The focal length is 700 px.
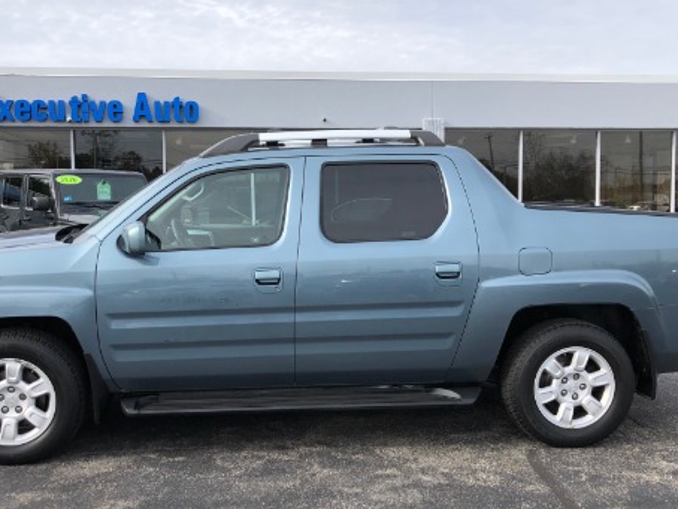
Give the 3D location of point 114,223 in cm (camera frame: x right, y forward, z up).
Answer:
(-130, 399, 18)

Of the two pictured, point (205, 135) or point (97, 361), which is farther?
point (205, 135)

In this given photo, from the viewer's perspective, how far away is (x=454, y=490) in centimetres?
371

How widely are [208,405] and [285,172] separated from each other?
1439 mm

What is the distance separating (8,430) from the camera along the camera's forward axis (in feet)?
12.8

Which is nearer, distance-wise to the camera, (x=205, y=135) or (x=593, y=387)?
(x=593, y=387)

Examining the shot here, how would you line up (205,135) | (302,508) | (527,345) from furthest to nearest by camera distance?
(205,135) → (527,345) → (302,508)

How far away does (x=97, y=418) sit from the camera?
4014 mm

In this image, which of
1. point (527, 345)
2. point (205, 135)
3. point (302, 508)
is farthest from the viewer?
point (205, 135)

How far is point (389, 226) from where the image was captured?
4163mm

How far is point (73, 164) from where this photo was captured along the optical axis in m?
14.6

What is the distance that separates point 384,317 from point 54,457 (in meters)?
2.12

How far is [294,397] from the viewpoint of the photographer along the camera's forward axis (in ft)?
13.5

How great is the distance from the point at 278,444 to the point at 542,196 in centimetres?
1318

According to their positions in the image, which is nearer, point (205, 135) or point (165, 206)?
point (165, 206)

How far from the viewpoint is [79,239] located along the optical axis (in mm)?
4015

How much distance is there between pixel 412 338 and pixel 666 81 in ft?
46.9

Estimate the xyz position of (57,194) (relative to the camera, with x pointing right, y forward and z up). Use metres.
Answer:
(-3.81, 9.33, 0.81)

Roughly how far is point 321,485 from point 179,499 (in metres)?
0.75

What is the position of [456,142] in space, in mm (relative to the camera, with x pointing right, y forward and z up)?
(2607, 15696, 2496)

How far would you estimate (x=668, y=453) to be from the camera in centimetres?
427

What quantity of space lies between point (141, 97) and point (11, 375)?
37.0ft

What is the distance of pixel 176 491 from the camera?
3.66m
